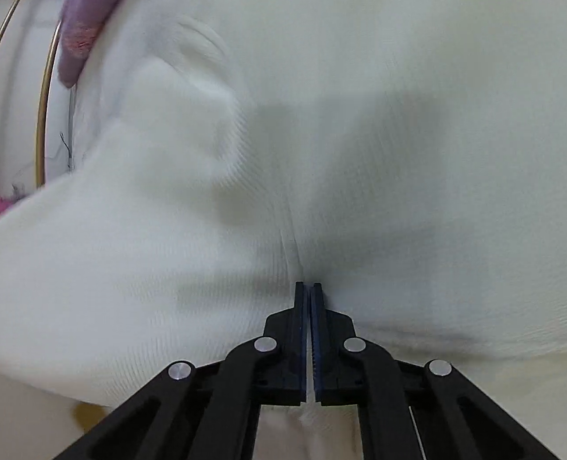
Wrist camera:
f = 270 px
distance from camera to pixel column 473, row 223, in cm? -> ~7.0 cm
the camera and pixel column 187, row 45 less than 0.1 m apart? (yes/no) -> no
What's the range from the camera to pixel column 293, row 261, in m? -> ~0.121 m
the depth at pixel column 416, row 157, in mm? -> ~79 mm
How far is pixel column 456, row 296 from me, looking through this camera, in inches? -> ~3.0 in
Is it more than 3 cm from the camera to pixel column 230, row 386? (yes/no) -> yes
